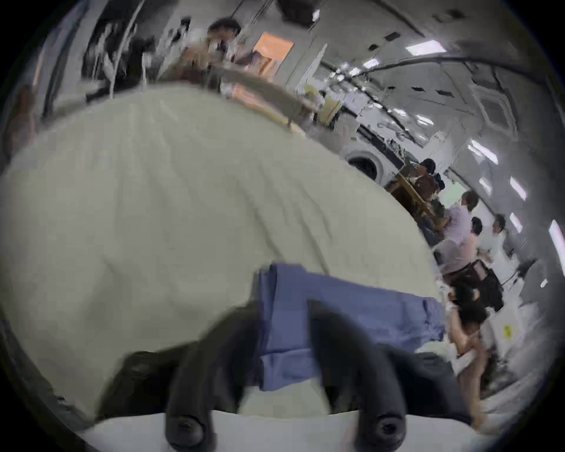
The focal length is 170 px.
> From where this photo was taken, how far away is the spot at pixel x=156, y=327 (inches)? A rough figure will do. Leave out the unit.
4
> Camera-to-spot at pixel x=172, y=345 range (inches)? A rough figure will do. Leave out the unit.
4
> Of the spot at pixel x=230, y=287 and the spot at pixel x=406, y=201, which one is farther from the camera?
spot at pixel x=406, y=201
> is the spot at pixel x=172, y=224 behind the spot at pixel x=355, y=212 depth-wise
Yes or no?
no
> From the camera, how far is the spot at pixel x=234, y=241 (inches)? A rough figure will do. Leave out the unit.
8
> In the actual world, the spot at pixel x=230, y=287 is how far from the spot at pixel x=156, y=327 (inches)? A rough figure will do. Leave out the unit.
4
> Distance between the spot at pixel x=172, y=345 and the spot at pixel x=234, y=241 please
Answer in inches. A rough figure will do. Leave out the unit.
6
